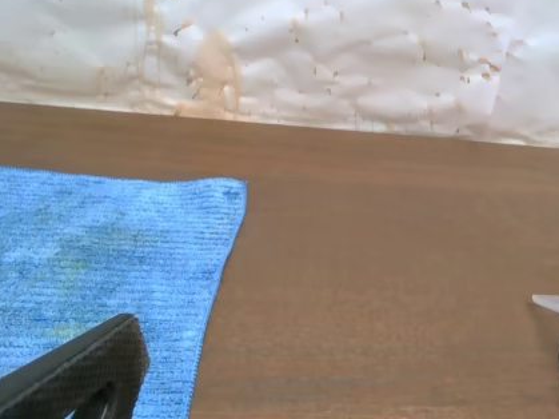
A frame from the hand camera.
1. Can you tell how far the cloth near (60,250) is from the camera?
~13.5 in
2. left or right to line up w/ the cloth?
Left
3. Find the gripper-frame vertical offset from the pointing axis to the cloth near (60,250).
5.1 in down
